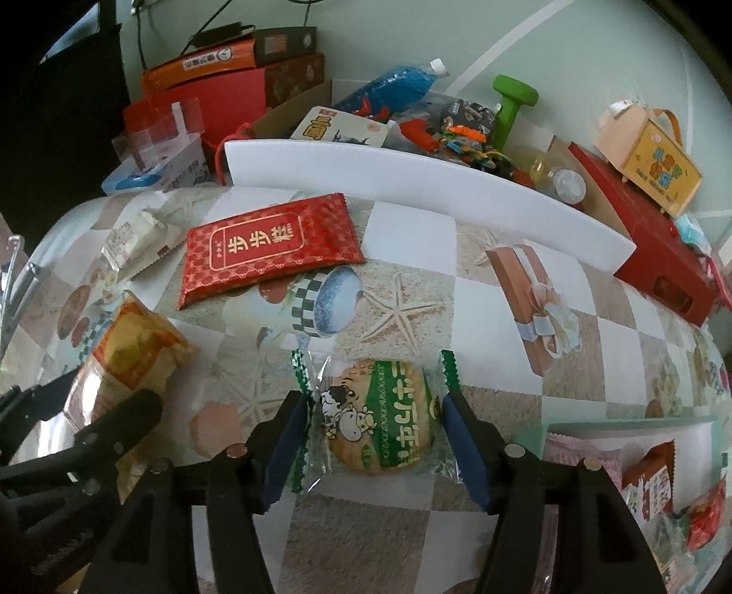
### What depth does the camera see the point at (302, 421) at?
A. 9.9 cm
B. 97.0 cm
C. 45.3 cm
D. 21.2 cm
A. 9.9 cm

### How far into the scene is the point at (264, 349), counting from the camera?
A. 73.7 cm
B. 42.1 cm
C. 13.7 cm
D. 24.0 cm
C. 13.7 cm

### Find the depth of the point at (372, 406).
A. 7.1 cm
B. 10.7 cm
B. 10.7 cm

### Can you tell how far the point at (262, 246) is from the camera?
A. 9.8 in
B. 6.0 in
B. 6.0 in

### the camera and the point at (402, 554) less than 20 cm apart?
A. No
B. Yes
B. Yes

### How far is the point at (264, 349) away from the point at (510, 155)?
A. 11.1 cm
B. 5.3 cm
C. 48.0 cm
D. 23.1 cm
C. 48.0 cm

